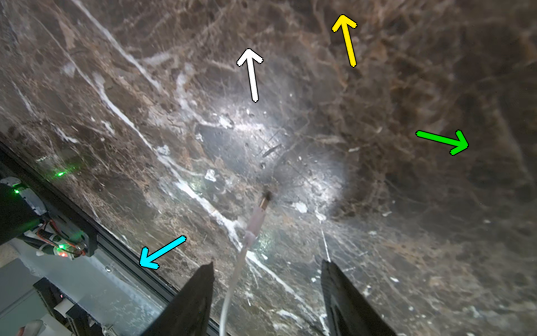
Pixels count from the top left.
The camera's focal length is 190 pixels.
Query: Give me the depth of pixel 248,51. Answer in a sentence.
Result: Pixel 248,51 has a depth from the camera of 3.4 inches.
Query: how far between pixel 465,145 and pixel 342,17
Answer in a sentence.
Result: A straight line from pixel 465,145 to pixel 342,17 would be 2.6 inches long.
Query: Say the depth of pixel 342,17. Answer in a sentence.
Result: Pixel 342,17 sits 2.7 inches from the camera.
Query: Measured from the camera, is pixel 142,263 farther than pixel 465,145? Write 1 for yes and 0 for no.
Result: 1
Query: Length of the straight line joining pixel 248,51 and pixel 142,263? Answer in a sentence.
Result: From pixel 248,51 to pixel 142,263 it is 10.6 inches.
